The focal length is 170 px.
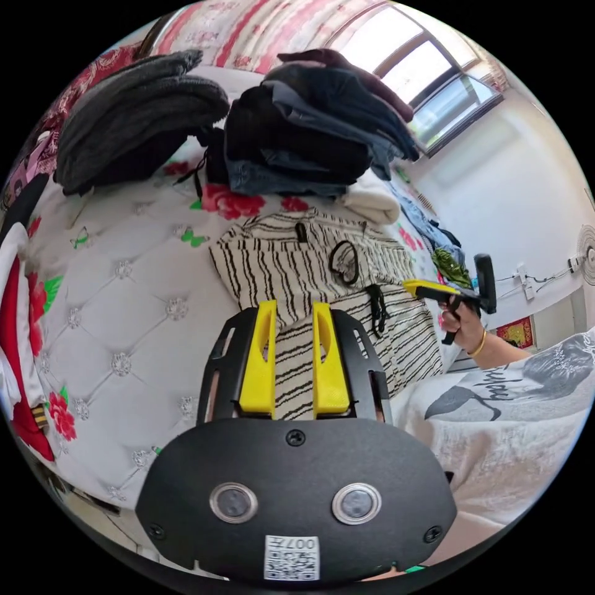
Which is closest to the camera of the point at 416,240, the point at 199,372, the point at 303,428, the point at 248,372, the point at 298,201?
the point at 303,428

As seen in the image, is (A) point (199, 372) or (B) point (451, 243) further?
(B) point (451, 243)

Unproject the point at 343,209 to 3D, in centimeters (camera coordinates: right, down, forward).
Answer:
(14.7, -30.7, 52.5)

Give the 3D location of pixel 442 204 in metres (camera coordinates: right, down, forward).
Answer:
(1.653, -1.121, 1.399)

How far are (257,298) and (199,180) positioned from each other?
330 mm

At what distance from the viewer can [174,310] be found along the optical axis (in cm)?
22.1

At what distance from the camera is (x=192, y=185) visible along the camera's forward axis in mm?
308

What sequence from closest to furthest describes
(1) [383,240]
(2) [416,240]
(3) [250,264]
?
(3) [250,264] < (1) [383,240] < (2) [416,240]

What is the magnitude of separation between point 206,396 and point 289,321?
22.4 cm

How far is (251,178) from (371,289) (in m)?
0.38

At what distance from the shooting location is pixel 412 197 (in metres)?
1.36

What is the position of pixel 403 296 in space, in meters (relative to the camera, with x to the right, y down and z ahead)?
(0.311, -0.016, 0.464)

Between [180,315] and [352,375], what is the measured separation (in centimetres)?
25.0

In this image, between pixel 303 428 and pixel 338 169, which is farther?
pixel 338 169

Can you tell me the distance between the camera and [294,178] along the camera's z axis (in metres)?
0.38

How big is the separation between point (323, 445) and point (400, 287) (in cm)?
51.6

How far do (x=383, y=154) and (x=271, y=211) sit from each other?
0.30 metres

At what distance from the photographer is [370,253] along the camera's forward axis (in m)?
0.46

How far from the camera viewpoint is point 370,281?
15.73 inches

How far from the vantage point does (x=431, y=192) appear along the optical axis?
1468mm

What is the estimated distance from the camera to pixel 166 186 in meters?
0.28

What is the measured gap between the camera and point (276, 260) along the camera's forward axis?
33.0 cm

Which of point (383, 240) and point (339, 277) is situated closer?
point (339, 277)
